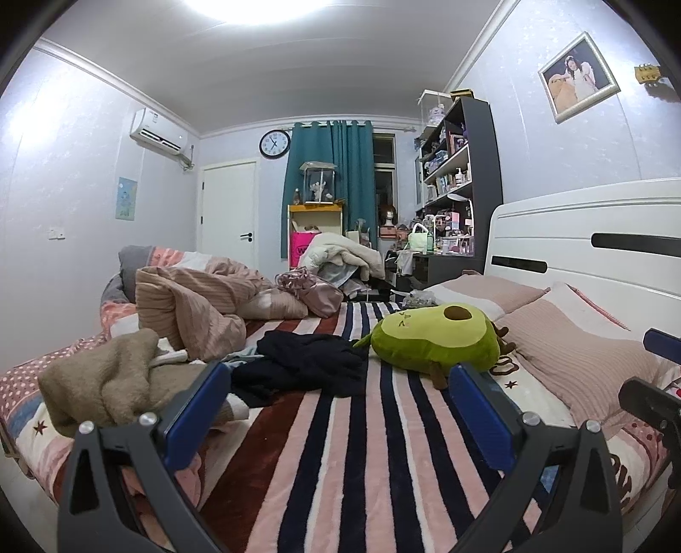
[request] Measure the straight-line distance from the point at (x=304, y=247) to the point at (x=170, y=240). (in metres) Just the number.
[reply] 1.67
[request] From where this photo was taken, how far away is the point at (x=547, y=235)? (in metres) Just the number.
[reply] 0.94
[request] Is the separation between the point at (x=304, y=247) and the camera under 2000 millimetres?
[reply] no
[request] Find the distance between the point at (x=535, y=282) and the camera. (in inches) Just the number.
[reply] 40
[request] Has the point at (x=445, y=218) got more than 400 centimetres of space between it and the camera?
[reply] no
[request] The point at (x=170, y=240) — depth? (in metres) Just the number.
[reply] 2.66
